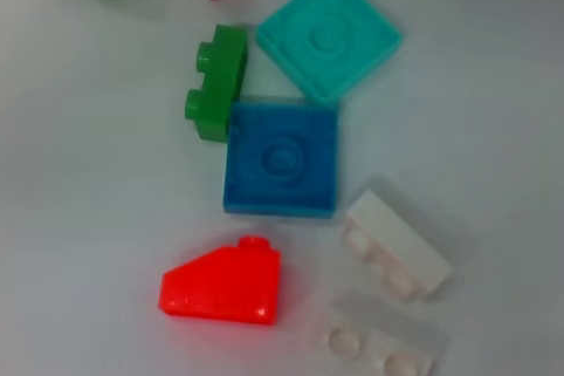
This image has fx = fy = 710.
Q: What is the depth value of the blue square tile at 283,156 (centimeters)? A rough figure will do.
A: 21 cm
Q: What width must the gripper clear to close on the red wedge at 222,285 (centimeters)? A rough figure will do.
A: 2 cm
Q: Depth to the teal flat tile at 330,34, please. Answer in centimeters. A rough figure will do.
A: 22 cm
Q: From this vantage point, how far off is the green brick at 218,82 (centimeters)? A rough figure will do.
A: 21 cm
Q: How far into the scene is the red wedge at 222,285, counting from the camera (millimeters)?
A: 192 mm
